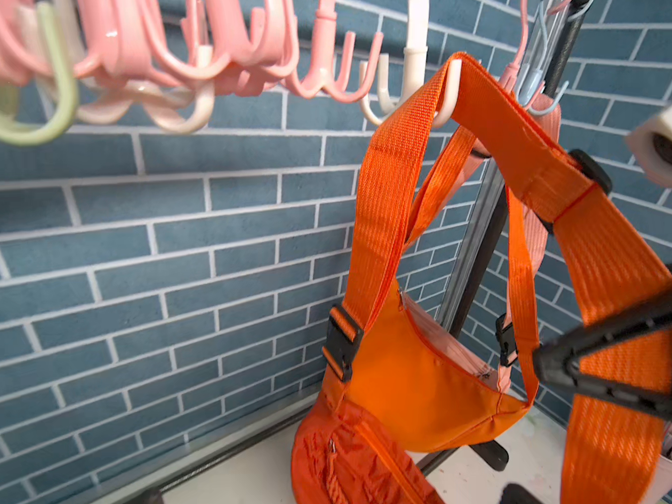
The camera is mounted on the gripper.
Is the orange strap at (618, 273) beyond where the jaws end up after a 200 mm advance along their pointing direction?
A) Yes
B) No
B

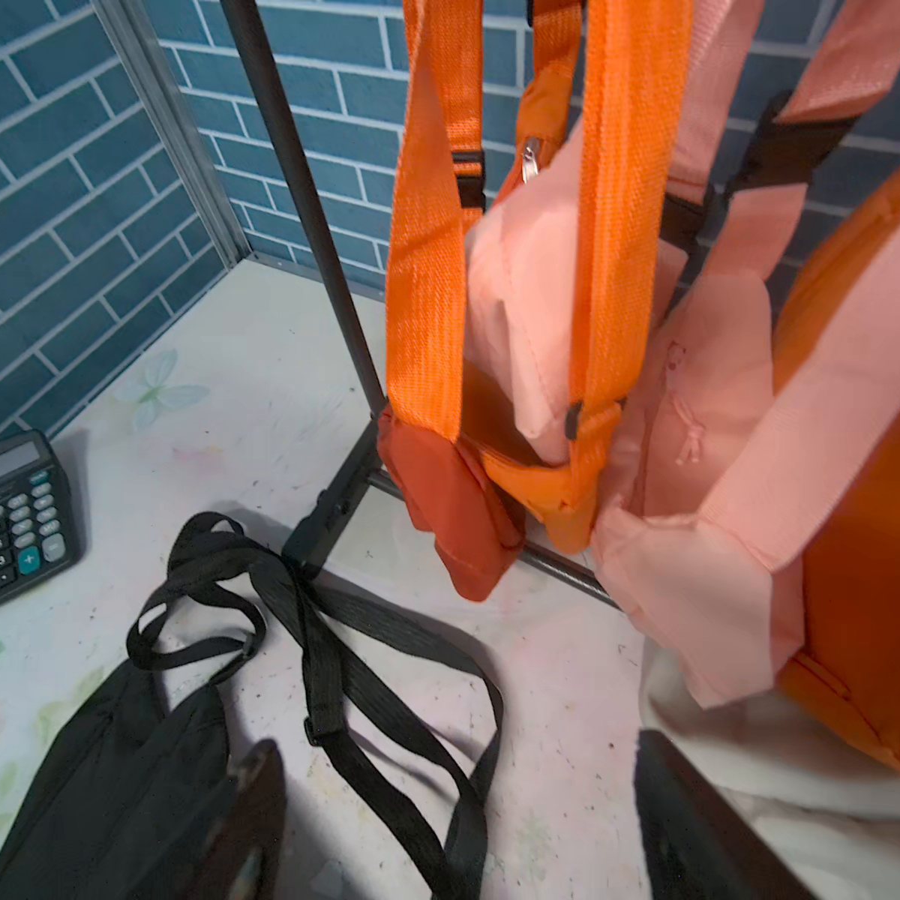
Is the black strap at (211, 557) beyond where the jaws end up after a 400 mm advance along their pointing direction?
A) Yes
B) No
B

